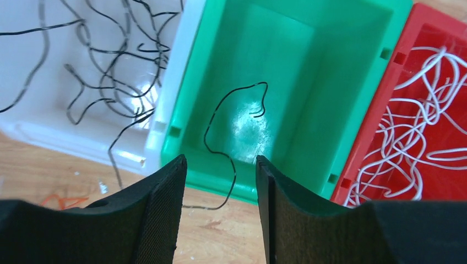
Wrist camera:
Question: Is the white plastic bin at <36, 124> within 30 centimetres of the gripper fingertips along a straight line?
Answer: Yes.

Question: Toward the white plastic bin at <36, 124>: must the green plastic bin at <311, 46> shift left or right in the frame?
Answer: Left.

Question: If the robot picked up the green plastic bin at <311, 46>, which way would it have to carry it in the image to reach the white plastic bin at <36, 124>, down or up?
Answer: Down.

